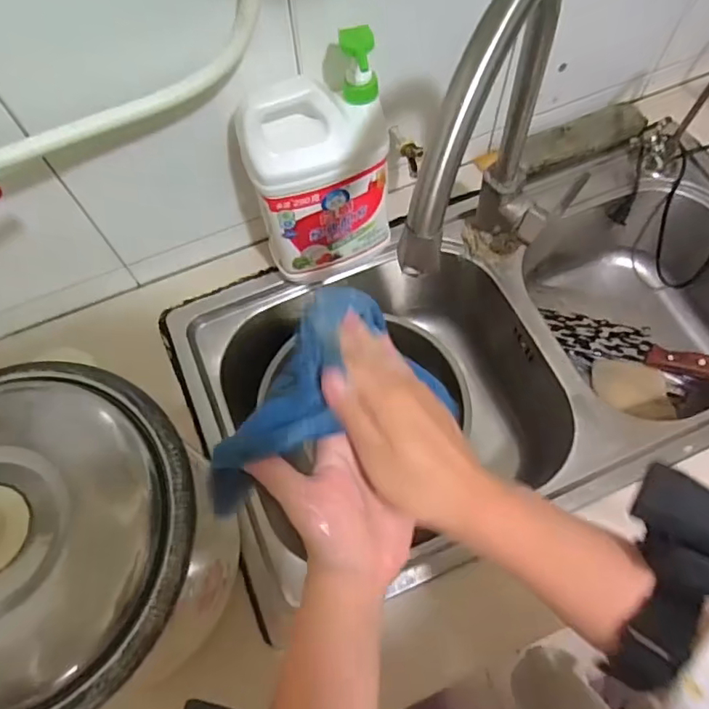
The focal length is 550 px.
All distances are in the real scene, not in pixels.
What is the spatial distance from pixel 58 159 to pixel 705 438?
0.706 m

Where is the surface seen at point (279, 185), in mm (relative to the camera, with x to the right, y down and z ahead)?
(-72, -162, 533)

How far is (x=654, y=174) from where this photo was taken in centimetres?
73.7

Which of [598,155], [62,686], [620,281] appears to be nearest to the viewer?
[62,686]

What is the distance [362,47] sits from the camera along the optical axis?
0.471 metres

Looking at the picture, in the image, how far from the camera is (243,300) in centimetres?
69.2

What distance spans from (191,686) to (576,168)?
0.808 meters

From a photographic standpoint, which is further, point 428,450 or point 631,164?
point 631,164

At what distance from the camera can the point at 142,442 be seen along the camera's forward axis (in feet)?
1.345

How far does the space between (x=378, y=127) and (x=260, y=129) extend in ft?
0.369

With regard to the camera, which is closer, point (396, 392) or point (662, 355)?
point (396, 392)

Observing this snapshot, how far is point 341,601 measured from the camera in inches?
12.40

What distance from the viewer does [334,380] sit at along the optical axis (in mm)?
336

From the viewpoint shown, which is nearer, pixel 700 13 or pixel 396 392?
pixel 396 392

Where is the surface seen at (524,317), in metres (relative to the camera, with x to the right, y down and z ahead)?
(0.205, -0.044, 0.669)

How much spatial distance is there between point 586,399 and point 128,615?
502 millimetres

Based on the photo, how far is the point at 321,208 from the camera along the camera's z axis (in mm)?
566

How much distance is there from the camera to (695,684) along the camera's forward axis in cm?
23.8

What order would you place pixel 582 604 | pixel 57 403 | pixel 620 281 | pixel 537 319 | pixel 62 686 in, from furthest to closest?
pixel 620 281, pixel 537 319, pixel 57 403, pixel 62 686, pixel 582 604

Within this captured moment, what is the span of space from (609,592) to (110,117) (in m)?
0.487

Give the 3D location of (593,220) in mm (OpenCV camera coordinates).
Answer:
(334, -187, 775)

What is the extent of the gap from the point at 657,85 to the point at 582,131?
0.143 meters

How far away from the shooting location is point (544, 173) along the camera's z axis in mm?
749
